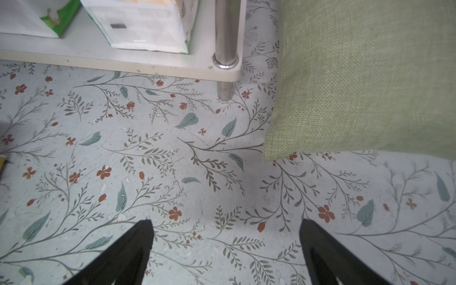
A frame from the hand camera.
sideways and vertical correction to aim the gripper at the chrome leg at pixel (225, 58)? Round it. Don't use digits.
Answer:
left: zero centimetres; up: eight centimetres
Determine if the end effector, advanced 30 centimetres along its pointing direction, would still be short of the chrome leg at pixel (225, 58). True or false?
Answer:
false
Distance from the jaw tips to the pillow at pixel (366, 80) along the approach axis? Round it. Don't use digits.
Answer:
seven centimetres
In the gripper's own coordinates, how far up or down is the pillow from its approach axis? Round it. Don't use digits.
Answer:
up: seven centimetres
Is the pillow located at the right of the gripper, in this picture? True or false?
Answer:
true
